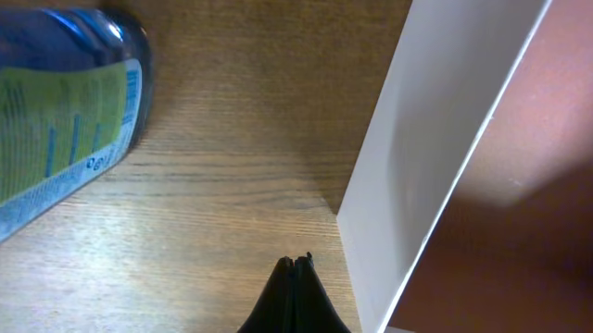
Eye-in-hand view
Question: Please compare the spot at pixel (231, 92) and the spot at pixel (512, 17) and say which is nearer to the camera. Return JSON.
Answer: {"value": "spot at pixel (512, 17)"}

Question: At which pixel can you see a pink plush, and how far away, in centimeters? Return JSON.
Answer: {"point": null, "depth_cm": null}

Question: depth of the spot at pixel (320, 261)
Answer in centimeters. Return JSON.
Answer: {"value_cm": 20.9}

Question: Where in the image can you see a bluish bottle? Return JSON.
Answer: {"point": [64, 120]}

